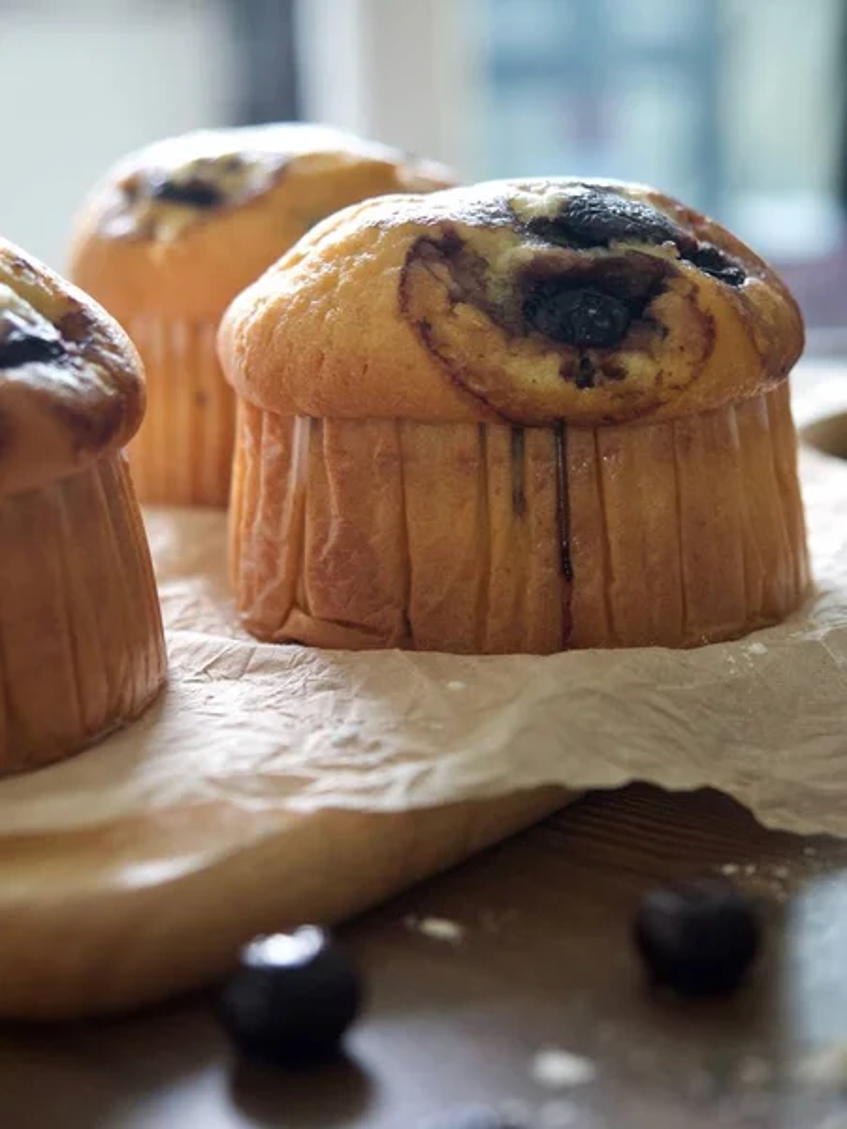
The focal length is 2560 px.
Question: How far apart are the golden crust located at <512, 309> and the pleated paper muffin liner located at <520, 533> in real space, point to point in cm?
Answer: about 2.7 cm

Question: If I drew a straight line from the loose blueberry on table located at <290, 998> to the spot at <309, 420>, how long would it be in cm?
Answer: about 8.9 cm

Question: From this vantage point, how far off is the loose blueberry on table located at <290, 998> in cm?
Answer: about 24.5 cm

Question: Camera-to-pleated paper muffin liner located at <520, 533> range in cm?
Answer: about 30.5 cm

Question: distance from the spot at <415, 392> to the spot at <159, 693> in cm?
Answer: about 4.6 cm

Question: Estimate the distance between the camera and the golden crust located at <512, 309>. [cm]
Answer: about 30.3 cm

